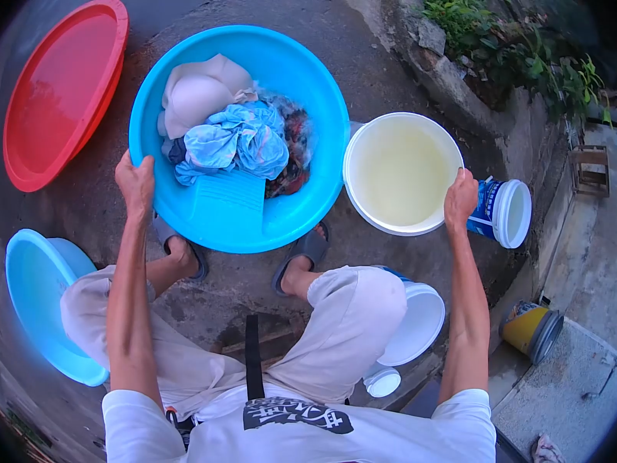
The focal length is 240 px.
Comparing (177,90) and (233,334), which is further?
(233,334)

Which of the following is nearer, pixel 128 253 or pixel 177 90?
pixel 128 253

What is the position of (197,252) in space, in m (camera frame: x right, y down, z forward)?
(-0.317, 0.059, 0.625)

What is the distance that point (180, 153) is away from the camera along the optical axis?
406mm

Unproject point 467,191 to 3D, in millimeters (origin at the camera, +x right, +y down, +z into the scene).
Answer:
(308, -77, 378)

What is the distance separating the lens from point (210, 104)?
1.317 feet

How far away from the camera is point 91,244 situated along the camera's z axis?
51.9 centimetres

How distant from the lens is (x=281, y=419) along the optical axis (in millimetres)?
199

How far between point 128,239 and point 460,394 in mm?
503

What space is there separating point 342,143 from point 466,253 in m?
0.37

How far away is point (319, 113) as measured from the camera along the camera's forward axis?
55.0 cm

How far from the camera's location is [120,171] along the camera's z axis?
0.28 m

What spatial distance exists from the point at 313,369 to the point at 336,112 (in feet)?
1.86

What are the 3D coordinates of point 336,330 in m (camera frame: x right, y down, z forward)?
(0.042, 0.151, 0.338)

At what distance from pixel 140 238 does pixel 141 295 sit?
8.4 cm

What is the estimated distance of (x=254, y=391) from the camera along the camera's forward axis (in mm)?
353

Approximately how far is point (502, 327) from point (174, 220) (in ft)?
5.69

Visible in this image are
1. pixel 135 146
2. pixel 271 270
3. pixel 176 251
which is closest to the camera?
pixel 135 146

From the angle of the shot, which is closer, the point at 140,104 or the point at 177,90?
the point at 140,104

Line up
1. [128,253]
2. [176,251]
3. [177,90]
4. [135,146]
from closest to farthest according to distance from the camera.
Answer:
[128,253], [135,146], [177,90], [176,251]

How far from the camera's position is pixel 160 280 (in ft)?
1.46

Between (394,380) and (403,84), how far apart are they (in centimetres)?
111.6

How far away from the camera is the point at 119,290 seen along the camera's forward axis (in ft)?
0.78
